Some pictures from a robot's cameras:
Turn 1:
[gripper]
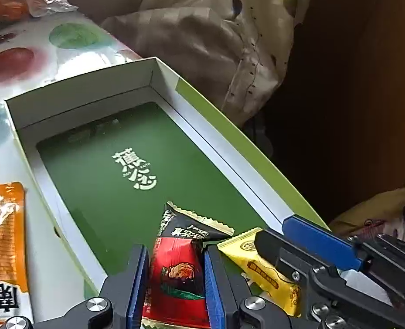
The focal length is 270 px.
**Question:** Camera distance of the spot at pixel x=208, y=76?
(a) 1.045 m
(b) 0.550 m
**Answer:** (b) 0.550 m

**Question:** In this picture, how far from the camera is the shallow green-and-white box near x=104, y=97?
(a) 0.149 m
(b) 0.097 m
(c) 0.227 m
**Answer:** (c) 0.227 m

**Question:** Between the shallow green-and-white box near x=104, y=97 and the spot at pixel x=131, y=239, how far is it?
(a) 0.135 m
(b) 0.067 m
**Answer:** (a) 0.135 m

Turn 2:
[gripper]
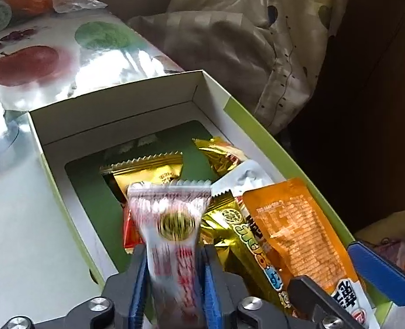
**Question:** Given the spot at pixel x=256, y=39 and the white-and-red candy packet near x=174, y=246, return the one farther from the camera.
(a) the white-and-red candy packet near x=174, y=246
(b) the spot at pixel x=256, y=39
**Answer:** (b) the spot at pixel x=256, y=39

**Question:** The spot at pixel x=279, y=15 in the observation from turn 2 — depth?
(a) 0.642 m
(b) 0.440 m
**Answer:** (b) 0.440 m

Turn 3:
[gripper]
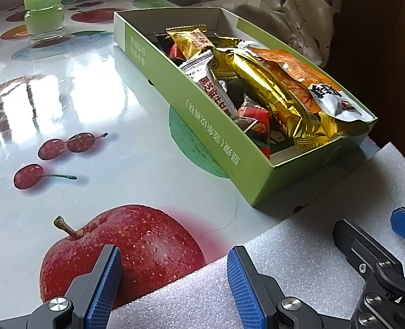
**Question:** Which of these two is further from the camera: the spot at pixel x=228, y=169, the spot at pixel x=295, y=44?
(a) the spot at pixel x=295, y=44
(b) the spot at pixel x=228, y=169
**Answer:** (a) the spot at pixel x=295, y=44

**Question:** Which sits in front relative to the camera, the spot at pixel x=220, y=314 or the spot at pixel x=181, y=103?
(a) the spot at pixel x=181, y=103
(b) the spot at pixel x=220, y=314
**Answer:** (b) the spot at pixel x=220, y=314

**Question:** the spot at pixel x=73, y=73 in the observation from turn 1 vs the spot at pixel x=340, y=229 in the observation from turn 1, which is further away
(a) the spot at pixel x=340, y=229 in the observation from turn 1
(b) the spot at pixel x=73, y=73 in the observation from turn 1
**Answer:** (a) the spot at pixel x=340, y=229 in the observation from turn 1

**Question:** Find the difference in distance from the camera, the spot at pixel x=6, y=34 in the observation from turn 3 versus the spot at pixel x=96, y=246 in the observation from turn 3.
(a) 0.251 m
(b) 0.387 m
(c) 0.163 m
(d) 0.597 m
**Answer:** (c) 0.163 m

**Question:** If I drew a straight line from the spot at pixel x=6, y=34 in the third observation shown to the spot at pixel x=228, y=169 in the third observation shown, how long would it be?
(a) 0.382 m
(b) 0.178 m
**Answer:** (a) 0.382 m

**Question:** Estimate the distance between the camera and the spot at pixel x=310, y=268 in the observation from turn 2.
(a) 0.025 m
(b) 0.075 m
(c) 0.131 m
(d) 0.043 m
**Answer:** (c) 0.131 m

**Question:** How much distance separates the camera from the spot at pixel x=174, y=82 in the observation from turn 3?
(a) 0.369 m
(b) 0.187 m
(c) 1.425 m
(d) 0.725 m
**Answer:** (b) 0.187 m

